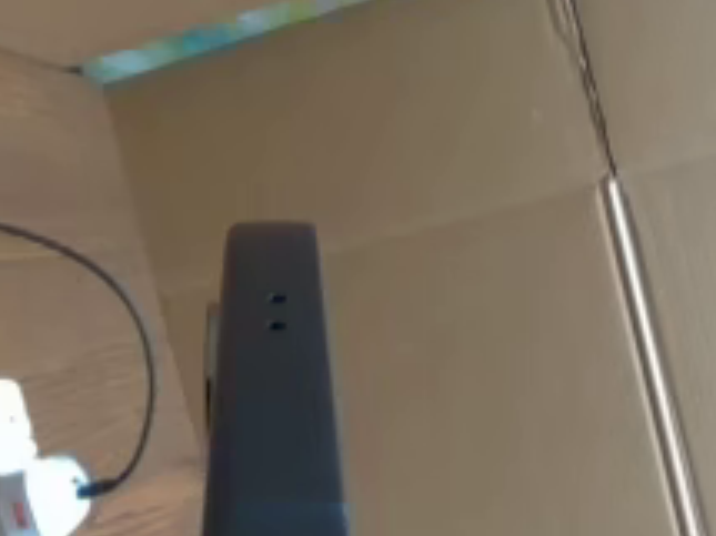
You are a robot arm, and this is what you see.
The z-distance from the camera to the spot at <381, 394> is 103 cm.
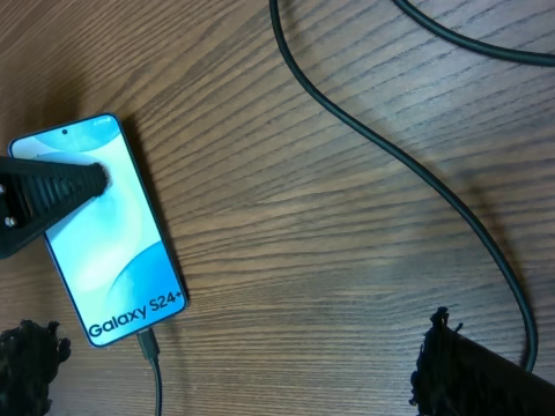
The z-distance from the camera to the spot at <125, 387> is 34 cm.
